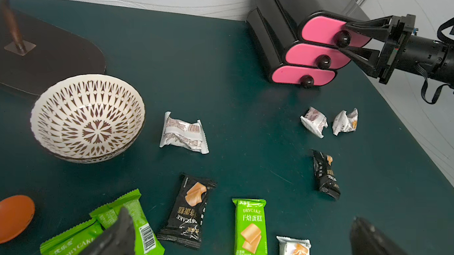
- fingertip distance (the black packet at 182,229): 20.8 centimeters
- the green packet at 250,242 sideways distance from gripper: 0.9 centimeters right
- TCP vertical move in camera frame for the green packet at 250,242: down
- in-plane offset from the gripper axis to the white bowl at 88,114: 20.9 centimeters left, 5.7 centimeters down
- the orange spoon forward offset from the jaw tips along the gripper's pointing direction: 8.0 centimeters
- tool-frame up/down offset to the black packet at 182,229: 15.8 centimeters down
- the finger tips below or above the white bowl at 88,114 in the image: below
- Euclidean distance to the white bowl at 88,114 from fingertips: 29.3 centimeters
